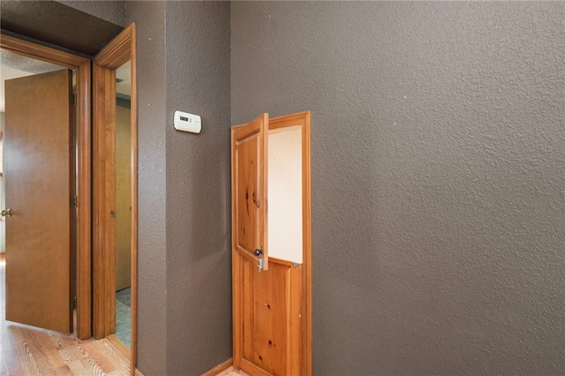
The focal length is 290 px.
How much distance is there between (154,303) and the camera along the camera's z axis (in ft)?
5.80

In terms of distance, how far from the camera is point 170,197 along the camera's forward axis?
1.71 meters

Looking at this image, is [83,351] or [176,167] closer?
[176,167]

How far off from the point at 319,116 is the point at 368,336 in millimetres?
1191

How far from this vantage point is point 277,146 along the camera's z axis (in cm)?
275

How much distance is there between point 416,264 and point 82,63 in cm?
281

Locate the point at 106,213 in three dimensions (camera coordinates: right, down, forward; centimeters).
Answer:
(-147, 21, 240)

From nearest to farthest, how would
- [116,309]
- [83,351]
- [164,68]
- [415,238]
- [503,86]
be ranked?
[503,86] → [415,238] → [164,68] → [83,351] → [116,309]

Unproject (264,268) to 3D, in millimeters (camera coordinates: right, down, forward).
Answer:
(-94, 419, 1497)

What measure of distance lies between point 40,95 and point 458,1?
3144 millimetres

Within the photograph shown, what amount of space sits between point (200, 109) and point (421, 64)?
1291mm

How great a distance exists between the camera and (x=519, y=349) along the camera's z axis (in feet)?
3.63

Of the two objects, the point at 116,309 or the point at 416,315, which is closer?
the point at 416,315

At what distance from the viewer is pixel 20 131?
8.47ft

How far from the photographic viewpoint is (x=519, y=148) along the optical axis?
1095mm

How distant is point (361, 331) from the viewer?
149 centimetres

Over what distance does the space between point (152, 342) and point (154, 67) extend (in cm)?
168

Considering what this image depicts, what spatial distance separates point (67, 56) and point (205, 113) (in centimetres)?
133

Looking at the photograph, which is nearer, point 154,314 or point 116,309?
point 154,314

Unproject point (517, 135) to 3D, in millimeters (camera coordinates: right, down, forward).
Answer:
(894, -200, 1098)

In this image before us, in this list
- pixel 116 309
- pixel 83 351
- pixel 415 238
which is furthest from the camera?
pixel 116 309

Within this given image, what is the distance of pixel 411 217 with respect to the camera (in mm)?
1337

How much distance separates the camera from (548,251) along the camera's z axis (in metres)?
1.05
